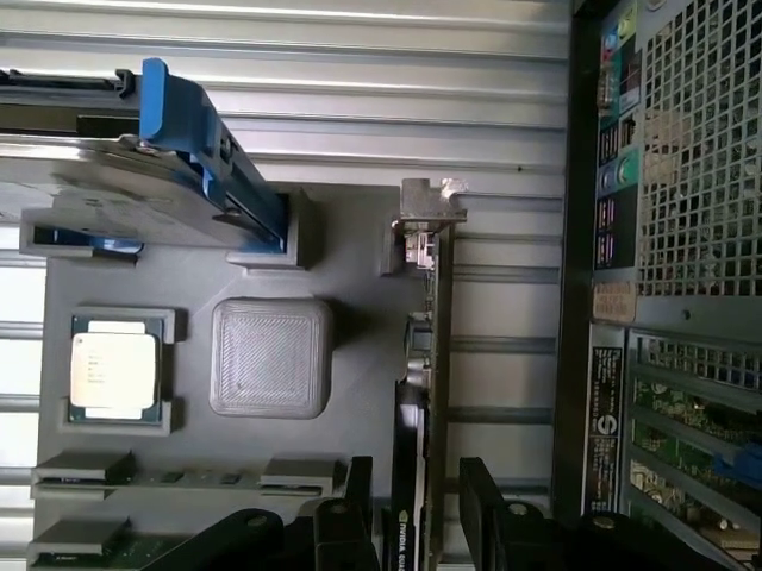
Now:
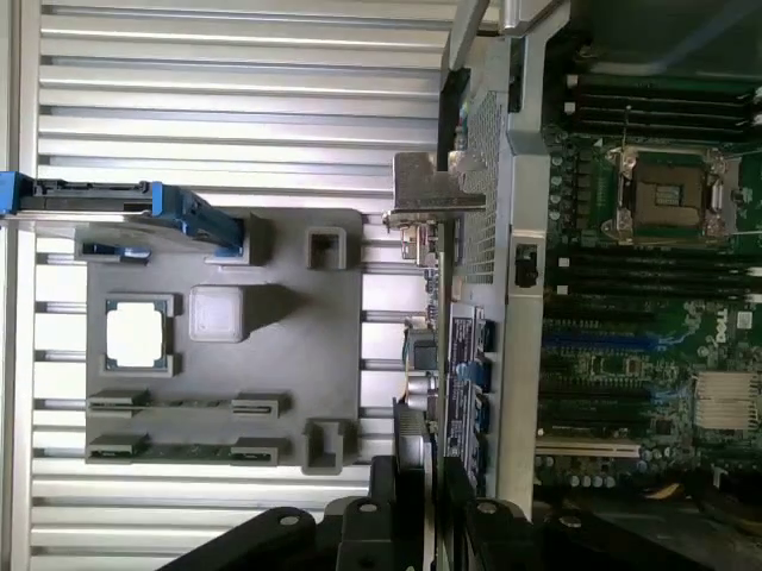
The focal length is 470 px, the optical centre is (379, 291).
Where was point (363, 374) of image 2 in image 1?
[453, 428]
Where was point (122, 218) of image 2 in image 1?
[78, 152]
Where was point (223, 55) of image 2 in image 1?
out of view
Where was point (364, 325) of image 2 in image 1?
[454, 357]
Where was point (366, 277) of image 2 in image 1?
[461, 287]
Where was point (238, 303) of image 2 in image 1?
[319, 339]
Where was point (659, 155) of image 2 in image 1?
out of view
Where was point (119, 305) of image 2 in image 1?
[92, 324]
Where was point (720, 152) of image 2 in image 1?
out of view
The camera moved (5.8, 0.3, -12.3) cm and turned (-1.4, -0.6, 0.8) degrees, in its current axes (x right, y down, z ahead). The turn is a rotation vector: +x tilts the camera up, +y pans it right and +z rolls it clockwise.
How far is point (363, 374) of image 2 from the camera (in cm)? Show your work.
In image 1: (453, 428)
Lens distortion: small
Corrected for the turn = (453, 428) rotated by (1.4, 0.6, -0.8) degrees = (459, 415)
Disparity in x = 459 - 363 = 96 px
Pixels from centre = 459 - 379 = 80 px
Depth = (focal length · move right - pixels from centre · move ahead) / disparity = (470 · 5.8 - 80 · (-12.3)) / 96 = (2726 - (-984)) / 96 = 3710 / 96 = 38.6 cm
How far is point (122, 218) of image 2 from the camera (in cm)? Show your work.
In image 1: (78, 152)
Lens distortion: small
Corrected for the turn = (78, 152) rotated by (1.4, 0.6, -0.8) degrees = (81, 145)
Disparity in y = 145 - 218 = -73 px
Pixels from centre = 145 - 291 = -146 px
Depth = (focal length · move down - pixels from centre · move ahead) / disparity = (470 · 0.3 - (-146) · (-12.3)) / (-73) = (141 - 1795.8) / (-73) = -1654.8 / (-73) = 22.7 cm
